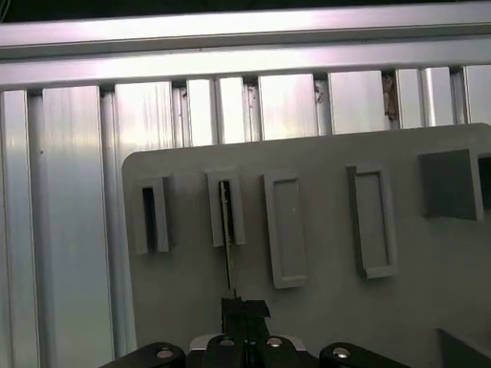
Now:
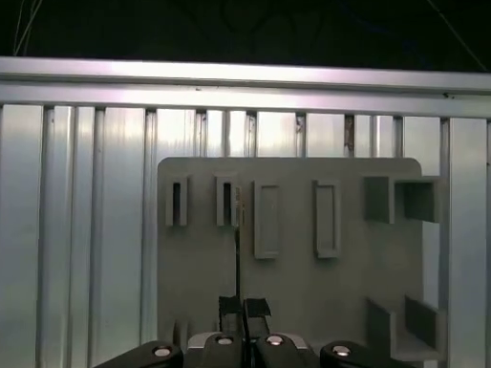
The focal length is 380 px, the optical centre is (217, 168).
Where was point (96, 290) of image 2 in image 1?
[49, 351]
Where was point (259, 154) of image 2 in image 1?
[266, 136]
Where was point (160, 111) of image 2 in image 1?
[120, 88]
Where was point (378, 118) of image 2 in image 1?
[429, 71]
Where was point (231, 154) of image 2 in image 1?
[226, 140]
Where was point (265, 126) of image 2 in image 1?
[270, 97]
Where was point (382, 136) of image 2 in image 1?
[436, 96]
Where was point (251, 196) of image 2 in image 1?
[261, 197]
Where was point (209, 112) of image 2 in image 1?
[190, 83]
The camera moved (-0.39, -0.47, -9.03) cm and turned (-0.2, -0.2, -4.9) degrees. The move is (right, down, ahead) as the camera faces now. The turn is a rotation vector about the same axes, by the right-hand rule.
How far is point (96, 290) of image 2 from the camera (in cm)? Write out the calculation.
In image 1: (49, 351)
Lens distortion: small
Without the rotation = (49, 351) rotated by (0.2, 0.2, 4.9) degrees = (36, 334)
Shift in x = 36 - 96 = -60 px
Pixels from centre = 36 - 217 = -181 px
Depth = (focal length * move right - pixels from centre * move ahead) / shift = (380 * (-0.39) - (-181) * (-9.03)) / (-60) = (-148.2 - 1634.43) / (-60) = -1782.63 / (-60) = 29.7 cm
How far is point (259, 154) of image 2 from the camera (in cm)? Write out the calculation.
In image 1: (266, 136)
Lens distortion: small
Without the rotation = (266, 136) rotated by (0.2, 0.2, 4.9) degrees = (270, 139)
Shift in y = 139 - 154 = -15 px
Pixels from centre = 139 - 168 = -29 px
Depth = (focal length * move down - pixels from centre * move ahead) / shift = (380 * (-0.47) - (-29) * (-9.03)) / (-15) = (-178.6 - 261.87) / (-15) = -440.47 / (-15) = 29.4 cm
